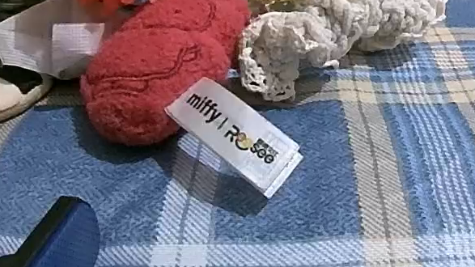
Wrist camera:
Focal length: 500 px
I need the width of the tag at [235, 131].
1.3 cm.
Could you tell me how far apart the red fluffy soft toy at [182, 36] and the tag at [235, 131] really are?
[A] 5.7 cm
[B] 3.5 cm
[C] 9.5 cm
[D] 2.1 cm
B
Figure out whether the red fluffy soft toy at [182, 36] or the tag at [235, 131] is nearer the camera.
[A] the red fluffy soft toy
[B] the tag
B
